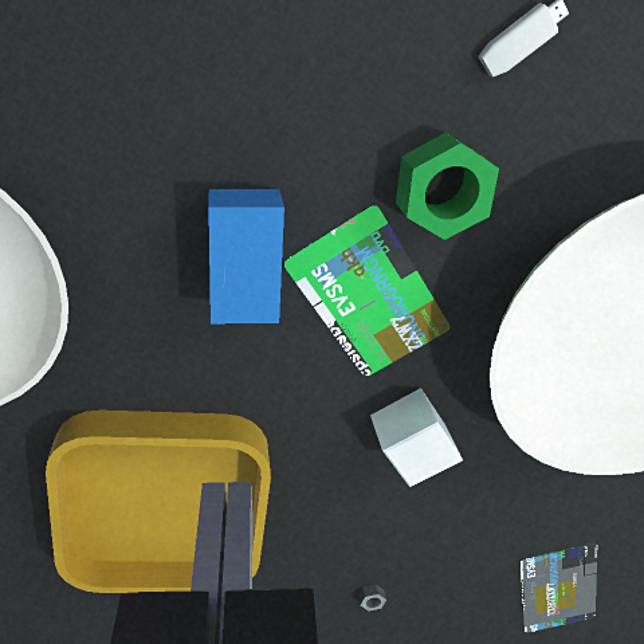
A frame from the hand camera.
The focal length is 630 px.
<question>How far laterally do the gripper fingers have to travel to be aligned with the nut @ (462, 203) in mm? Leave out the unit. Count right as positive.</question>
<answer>101</answer>
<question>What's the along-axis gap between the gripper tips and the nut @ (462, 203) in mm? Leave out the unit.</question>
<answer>182</answer>
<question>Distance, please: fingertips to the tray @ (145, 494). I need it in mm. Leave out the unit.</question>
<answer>260</answer>
